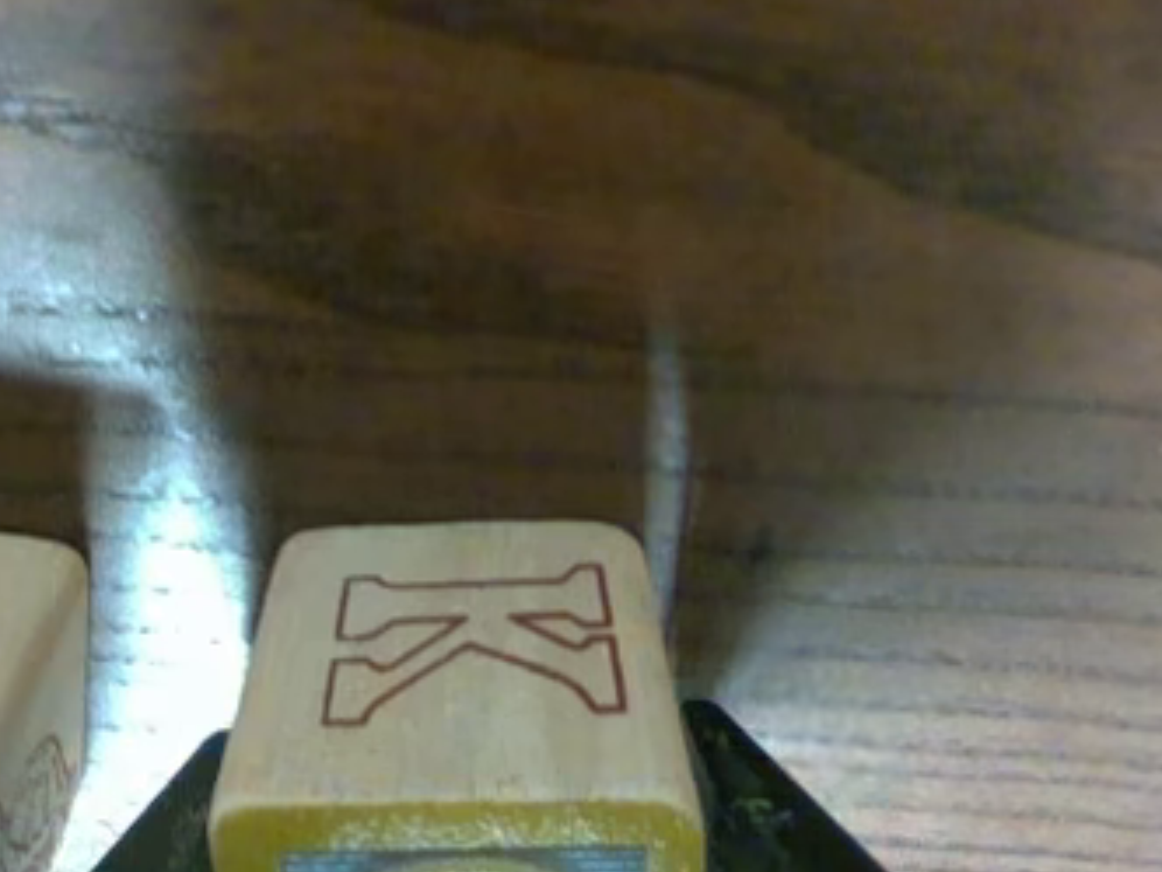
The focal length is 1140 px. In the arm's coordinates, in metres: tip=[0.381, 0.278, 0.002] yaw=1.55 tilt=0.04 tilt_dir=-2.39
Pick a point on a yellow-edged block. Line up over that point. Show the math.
Yellow-edged block: at (460, 821)
Spot straight below the gripper: (434, 814)
Offset right in the picture ≈ 0.002 m
Offset up in the picture ≈ 0.017 m
Picture right, in the arm's axes = (cos(yaw), sin(yaw)) = (cos(1.55), sin(1.55)) = (0.021, 1.000)
Picture up, in the arm's axes = (-sin(yaw), cos(yaw)) = (-1.000, 0.021)
Move = offset right × picture right + offset up × picture up = 0.002 × (0.021, 1.000) + 0.017 × (-1.000, 0.021) = (-0.017, 0.002) m
Goal = tip + move = (0.381, 0.278) + (-0.017, 0.002) = (0.364, 0.280) m
Distance to move = √((-0.017)² + 0.002²) = 0.017 m
Lined up already (within 0.02 m)? 0.017 < 0.02, so yes
